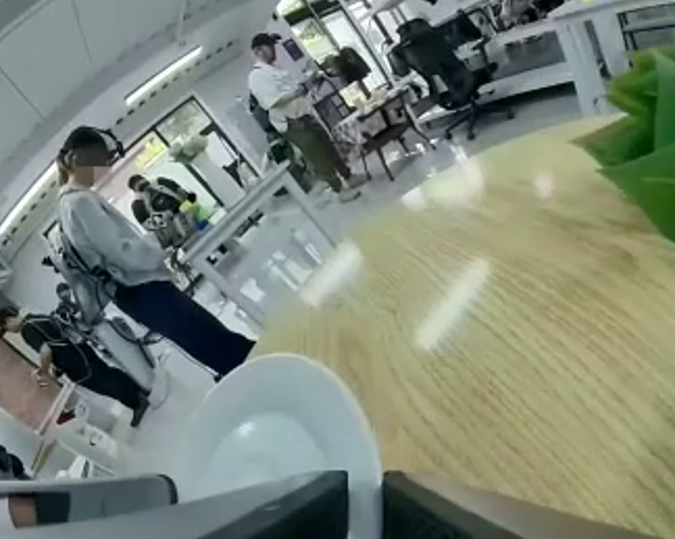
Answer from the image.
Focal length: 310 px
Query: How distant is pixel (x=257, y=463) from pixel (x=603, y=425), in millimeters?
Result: Approximately 157 millimeters.
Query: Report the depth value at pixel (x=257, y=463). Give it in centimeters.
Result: Approximately 12.5 centimeters.
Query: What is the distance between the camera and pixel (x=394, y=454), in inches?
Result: Approximately 6.0 inches.
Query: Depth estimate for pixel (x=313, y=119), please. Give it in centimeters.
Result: Approximately 295.9 centimeters.
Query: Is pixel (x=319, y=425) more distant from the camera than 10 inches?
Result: No.
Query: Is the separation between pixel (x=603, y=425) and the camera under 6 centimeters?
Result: No.
